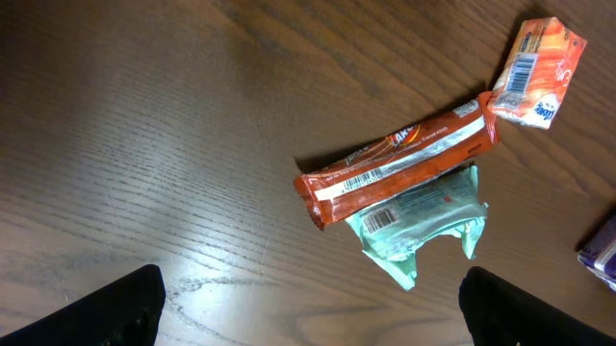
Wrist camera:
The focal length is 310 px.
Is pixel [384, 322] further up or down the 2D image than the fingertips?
In the 2D image, pixel [384, 322] appears further down.
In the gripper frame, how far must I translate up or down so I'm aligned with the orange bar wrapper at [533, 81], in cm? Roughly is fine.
Shift 3 cm up.
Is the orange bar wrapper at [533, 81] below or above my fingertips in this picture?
In the picture, the orange bar wrapper at [533, 81] is above the fingertips.
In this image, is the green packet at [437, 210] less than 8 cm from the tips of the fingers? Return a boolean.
False
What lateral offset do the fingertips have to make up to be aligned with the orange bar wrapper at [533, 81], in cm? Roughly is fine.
I'd say 17 cm to the right.
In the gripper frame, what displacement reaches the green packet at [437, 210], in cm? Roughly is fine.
The gripper should go 10 cm to the right, 6 cm down and 14 cm forward.
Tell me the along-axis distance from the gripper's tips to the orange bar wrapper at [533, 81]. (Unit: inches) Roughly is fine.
7 in along the approach axis.
